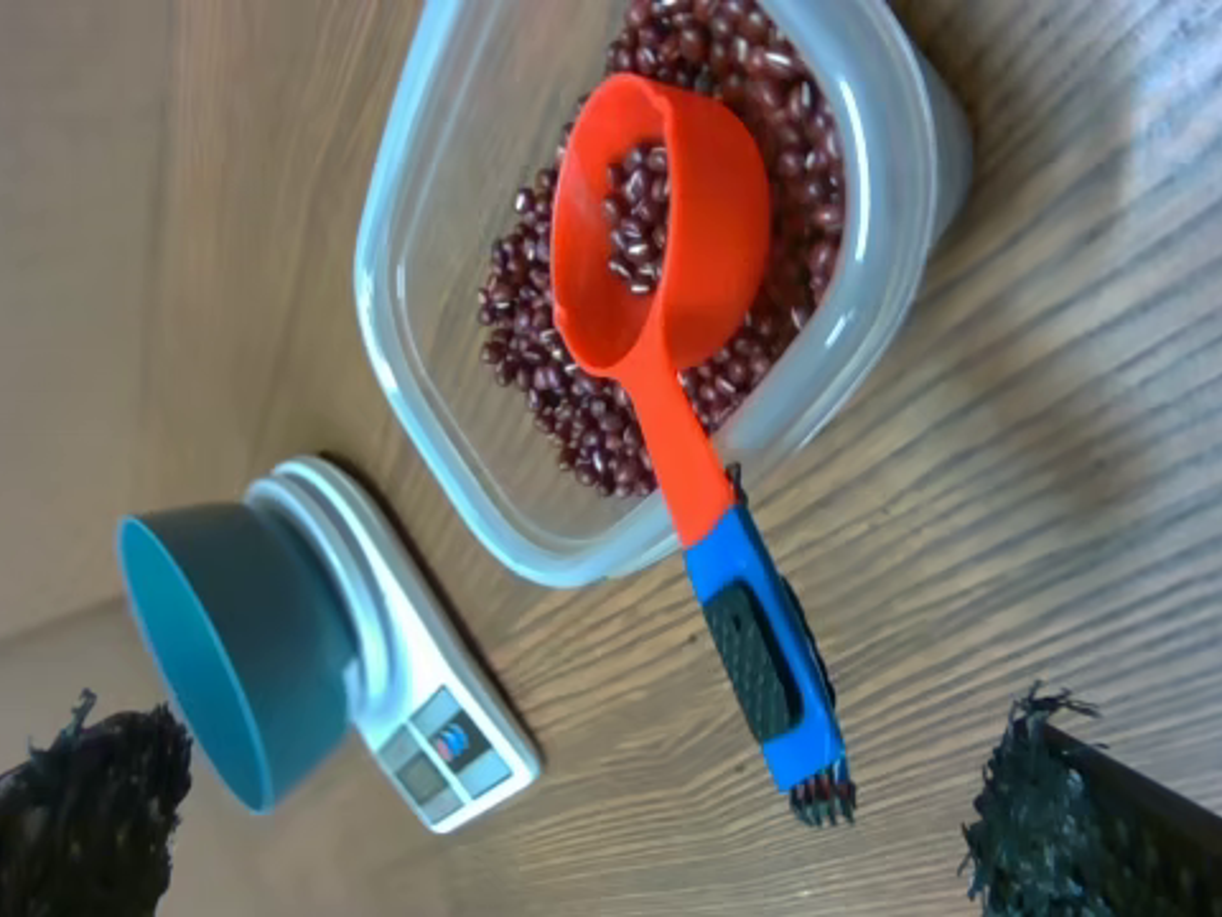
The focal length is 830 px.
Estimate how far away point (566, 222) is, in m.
0.209
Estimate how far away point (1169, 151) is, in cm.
15.2
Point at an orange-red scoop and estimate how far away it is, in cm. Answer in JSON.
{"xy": [665, 334], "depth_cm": 16.5}
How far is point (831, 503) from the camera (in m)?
0.232
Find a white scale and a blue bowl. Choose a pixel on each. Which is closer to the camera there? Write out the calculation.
White scale: pixel (444, 737), depth ≈ 42.8 cm
Blue bowl: pixel (235, 599), depth ≈ 37.0 cm
Comparison: 37.0 < 42.8
Closer to the camera: blue bowl
